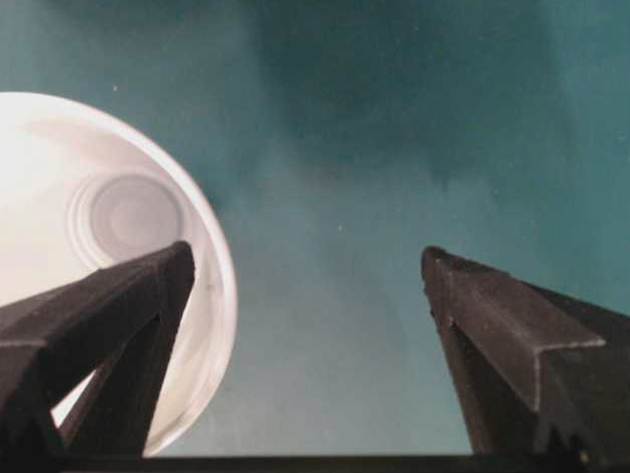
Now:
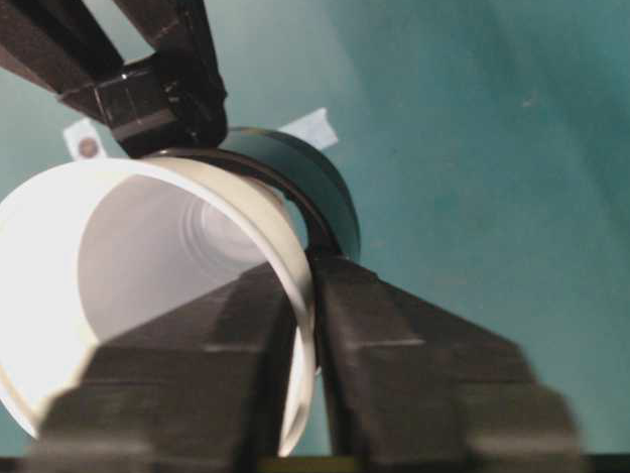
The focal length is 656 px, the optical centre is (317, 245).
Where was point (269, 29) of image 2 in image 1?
out of view
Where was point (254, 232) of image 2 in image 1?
moved
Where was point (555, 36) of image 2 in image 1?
out of view
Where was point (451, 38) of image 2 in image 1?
out of view
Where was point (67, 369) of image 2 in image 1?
out of view
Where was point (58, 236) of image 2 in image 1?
out of view
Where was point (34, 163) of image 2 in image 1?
out of view
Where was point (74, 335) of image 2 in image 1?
out of view
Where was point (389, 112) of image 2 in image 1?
out of view
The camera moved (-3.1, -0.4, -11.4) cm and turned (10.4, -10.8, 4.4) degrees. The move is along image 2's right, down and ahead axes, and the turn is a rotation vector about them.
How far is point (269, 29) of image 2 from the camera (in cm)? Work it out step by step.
Match in image 1: out of view, so can't triangulate
Depth by eye ~ 31.4 cm
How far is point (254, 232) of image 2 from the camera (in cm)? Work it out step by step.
Match in image 1: it moved, so can't triangulate
Depth by eye ~ 12.5 cm
